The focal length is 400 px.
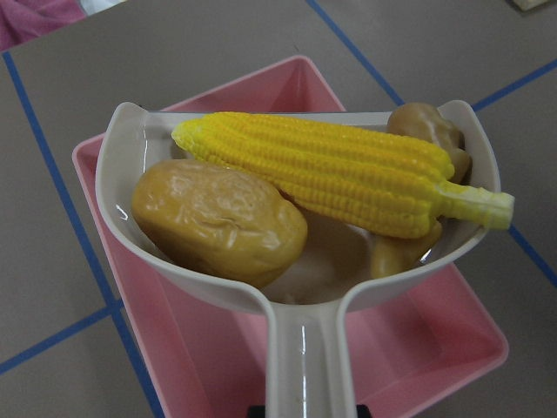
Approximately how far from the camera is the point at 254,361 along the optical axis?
0.384 metres

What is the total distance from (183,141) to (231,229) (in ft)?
0.221

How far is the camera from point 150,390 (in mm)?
380

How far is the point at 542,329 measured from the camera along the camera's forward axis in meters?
0.391

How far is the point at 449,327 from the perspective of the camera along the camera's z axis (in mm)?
358

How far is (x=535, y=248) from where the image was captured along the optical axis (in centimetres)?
42.2

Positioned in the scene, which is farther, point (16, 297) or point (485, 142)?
point (16, 297)

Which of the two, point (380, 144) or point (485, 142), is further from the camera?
point (485, 142)

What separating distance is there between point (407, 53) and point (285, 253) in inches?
17.58

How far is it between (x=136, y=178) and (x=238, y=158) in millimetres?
64

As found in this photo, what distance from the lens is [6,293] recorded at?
0.418 meters

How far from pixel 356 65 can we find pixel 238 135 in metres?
0.370

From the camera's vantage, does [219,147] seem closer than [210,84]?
Yes

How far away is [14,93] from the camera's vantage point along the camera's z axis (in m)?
0.516

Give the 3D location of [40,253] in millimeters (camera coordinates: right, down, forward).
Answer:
(-256, 46, 434)

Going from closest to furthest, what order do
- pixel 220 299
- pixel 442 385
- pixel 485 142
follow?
pixel 220 299, pixel 485 142, pixel 442 385

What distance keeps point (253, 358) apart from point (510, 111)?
0.413 metres

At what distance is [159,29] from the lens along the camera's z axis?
21.69 inches

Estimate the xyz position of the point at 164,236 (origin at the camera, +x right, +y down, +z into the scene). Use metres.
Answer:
(-0.051, 0.011, 0.181)

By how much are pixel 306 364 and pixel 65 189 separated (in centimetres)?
42.2

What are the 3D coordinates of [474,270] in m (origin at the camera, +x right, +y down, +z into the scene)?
(0.201, 0.060, 0.415)

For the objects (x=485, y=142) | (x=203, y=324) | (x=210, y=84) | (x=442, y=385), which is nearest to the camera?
(x=485, y=142)

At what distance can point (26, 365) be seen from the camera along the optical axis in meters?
0.391
